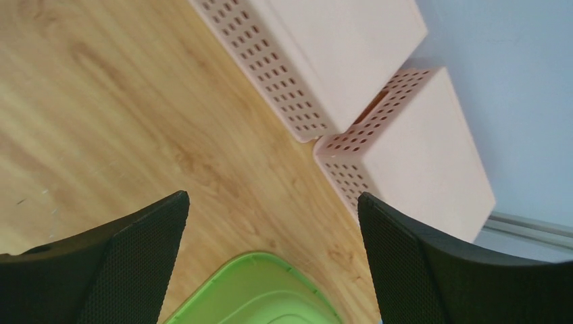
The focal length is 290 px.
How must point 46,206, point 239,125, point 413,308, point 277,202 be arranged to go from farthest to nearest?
point 277,202
point 239,125
point 46,206
point 413,308

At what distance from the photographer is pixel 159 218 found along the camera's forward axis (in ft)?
0.375

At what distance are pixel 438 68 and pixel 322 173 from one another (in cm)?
20.7

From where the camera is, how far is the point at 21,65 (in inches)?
9.17

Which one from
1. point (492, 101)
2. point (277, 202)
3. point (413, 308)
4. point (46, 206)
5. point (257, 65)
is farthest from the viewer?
point (492, 101)

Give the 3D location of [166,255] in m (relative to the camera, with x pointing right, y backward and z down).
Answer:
(-0.049, -0.121, 0.040)

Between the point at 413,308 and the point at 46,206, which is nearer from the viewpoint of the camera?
the point at 413,308

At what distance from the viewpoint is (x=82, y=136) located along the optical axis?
0.257 m

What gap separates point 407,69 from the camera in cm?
44.5

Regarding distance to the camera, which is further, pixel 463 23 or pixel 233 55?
pixel 463 23

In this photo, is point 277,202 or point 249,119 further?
point 277,202

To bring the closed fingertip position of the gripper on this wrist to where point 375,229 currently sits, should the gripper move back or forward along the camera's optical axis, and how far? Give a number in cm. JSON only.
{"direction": "back", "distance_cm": 2.9}

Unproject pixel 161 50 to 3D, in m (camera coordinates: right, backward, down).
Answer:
(-0.121, -0.284, -0.108)

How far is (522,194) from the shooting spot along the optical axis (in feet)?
1.538

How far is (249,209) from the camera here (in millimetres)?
346

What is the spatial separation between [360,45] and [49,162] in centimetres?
31.1

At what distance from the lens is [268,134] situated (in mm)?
351

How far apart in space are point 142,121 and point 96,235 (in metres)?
0.218

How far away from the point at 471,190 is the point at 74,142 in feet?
1.659

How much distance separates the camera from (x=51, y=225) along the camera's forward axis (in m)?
0.250

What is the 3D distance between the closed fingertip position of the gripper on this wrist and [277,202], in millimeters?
218

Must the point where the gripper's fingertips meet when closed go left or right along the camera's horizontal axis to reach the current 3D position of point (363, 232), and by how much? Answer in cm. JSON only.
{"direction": "right", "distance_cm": 4.4}

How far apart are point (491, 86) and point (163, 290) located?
444 mm

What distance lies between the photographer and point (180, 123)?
29.9 cm

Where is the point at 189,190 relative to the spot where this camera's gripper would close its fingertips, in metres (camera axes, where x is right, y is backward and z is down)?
(-0.094, -0.159, 0.012)

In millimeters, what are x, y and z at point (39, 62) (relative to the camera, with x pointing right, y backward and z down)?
(-202, -238, -81)

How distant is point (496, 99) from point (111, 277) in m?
0.468
